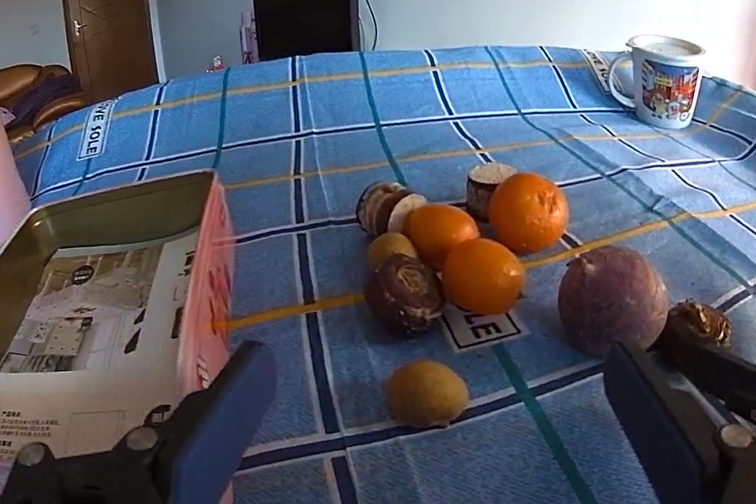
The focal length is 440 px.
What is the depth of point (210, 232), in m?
0.20
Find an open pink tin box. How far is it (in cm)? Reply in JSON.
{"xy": [90, 308], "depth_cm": 19.5}
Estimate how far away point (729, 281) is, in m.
0.22
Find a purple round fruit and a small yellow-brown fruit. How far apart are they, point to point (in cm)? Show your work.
Purple round fruit: at (610, 297), depth ≈ 16.3 cm
Small yellow-brown fruit: at (427, 393), depth ≈ 15.0 cm
Offset across the image ≈ 7.8 cm
Depth offset = 16.3 − 15.0 = 1.3 cm
Total distance = √(offset across the image² + depth offset²) = √(7.8² + 1.3²) = 7.9 cm
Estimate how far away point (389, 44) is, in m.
1.69
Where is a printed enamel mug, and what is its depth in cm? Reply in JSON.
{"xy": [665, 80], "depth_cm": 43.6}
